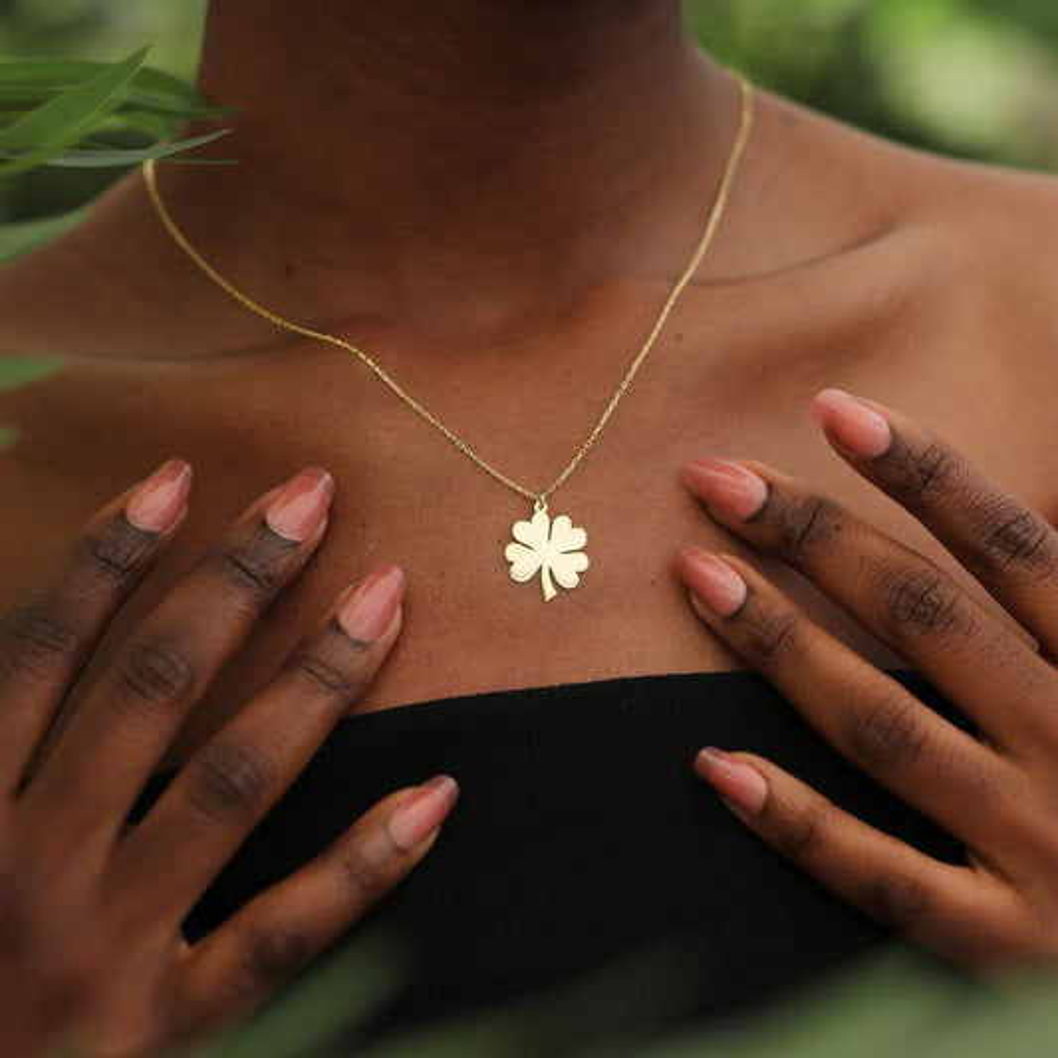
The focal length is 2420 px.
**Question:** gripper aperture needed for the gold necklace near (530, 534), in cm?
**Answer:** 11.7 cm

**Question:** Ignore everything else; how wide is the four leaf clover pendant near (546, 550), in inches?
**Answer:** 0.7 in

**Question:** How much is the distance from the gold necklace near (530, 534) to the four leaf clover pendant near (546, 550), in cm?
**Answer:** 0.6 cm

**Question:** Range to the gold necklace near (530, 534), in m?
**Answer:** 0.520 m

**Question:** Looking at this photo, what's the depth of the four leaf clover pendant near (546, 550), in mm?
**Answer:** 517 mm

